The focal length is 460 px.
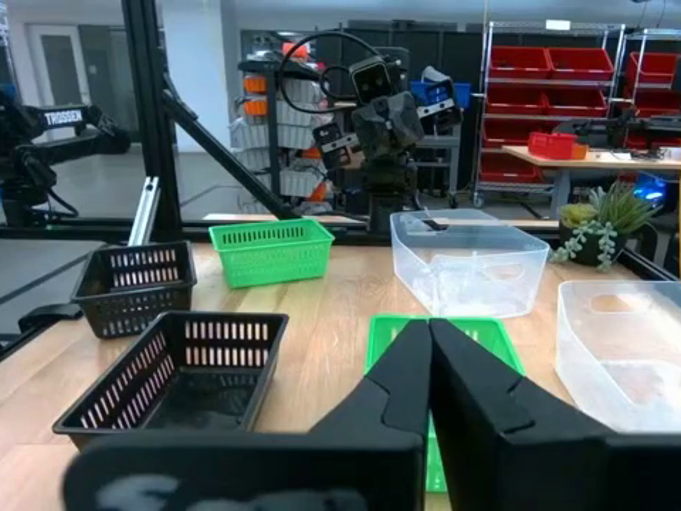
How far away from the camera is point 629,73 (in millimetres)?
3346

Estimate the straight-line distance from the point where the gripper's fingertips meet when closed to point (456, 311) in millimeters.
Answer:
410

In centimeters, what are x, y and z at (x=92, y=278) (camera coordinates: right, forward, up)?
(-26.5, 52.1, -2.5)

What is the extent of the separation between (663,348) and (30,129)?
894 mm

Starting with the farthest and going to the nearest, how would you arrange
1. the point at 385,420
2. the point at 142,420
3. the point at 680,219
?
the point at 680,219 > the point at 142,420 > the point at 385,420

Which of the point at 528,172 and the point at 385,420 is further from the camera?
the point at 528,172

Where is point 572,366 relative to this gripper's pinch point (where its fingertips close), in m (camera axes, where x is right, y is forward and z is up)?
(0.167, 0.250, -0.071)

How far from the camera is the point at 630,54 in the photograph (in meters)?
3.329

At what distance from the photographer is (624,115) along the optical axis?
112.19 inches

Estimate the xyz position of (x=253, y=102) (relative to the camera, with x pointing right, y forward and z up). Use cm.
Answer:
(-44.5, 244.9, 79.0)

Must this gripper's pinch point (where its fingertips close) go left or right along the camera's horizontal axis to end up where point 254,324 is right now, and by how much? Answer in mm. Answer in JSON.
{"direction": "left", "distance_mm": 93}

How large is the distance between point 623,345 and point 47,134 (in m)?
0.916

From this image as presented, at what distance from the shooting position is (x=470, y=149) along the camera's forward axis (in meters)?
3.621

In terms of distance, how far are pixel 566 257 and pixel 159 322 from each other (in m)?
0.536

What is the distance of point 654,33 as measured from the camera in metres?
3.287

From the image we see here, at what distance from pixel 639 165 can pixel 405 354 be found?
2.473m

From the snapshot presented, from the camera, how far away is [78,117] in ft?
2.864

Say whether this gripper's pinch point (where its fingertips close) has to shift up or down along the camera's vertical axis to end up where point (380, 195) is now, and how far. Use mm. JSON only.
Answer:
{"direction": "up", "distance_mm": 114}

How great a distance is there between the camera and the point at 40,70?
4325 millimetres

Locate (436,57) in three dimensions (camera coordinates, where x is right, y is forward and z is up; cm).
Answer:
(79.4, 375.7, 163.1)

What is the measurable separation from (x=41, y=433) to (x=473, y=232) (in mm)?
546

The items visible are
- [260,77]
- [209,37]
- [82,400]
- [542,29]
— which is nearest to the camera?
[82,400]

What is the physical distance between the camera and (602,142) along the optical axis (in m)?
2.693

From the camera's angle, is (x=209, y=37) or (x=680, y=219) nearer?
(x=680, y=219)

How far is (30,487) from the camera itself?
0.303m

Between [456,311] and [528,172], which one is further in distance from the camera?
[528,172]

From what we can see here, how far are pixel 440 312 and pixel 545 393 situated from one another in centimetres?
44.3
